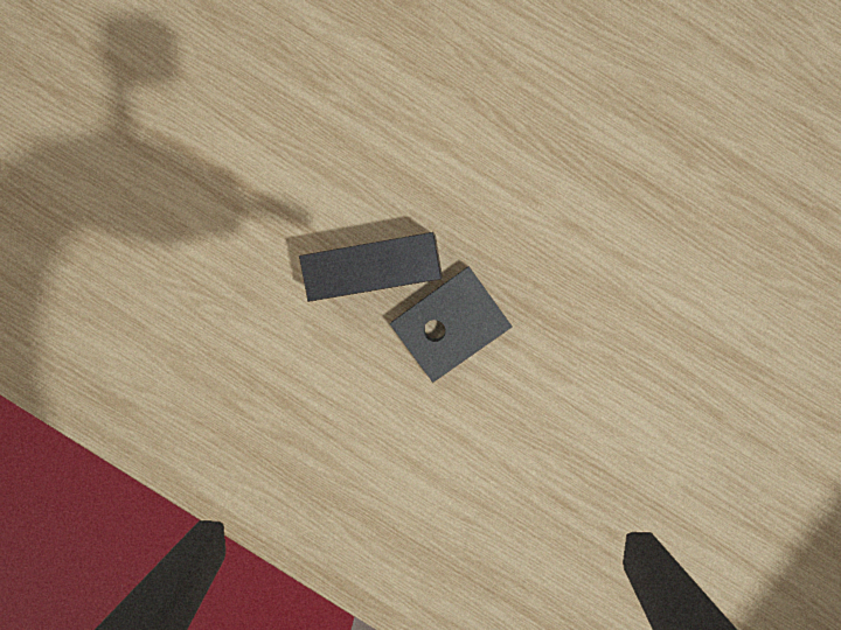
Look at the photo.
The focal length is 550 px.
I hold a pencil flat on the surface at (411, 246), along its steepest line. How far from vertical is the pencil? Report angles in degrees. 90 deg.
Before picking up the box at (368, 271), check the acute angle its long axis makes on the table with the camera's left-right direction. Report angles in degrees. 10 deg.
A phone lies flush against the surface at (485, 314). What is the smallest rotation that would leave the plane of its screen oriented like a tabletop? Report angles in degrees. 0 deg.
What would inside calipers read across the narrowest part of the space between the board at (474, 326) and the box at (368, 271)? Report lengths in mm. 5 millimeters.
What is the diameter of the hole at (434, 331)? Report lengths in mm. 17 millimeters.
